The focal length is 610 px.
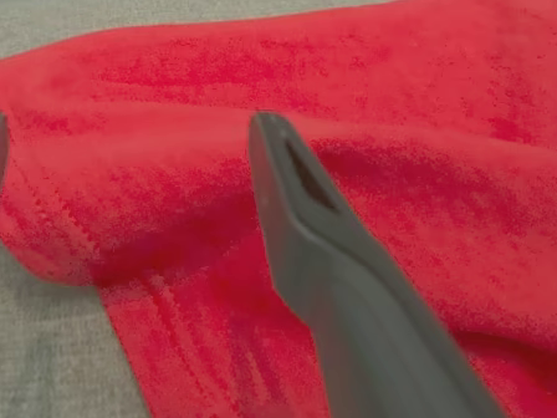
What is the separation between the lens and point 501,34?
21.7 centimetres

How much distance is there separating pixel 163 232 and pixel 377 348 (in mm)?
85

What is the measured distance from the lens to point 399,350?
7.4 cm

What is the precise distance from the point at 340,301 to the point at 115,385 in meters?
0.08

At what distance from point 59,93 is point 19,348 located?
0.244ft

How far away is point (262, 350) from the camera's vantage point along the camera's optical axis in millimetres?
149

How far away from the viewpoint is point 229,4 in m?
0.26

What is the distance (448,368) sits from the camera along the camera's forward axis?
0.07 metres

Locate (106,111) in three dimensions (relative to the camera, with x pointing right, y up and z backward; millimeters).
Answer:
(-47, 27, -166)

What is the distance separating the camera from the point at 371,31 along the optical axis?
21.0cm

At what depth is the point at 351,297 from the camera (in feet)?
0.26

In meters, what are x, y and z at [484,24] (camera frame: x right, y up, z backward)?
(0.067, 0.062, -0.219)

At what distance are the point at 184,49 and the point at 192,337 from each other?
93 mm

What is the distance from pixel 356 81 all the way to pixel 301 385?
97mm

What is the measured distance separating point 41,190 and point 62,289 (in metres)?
0.03

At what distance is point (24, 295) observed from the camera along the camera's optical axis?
0.15 metres

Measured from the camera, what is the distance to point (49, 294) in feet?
0.50

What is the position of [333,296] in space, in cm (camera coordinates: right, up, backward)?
(0.6, -1.0, -8.1)
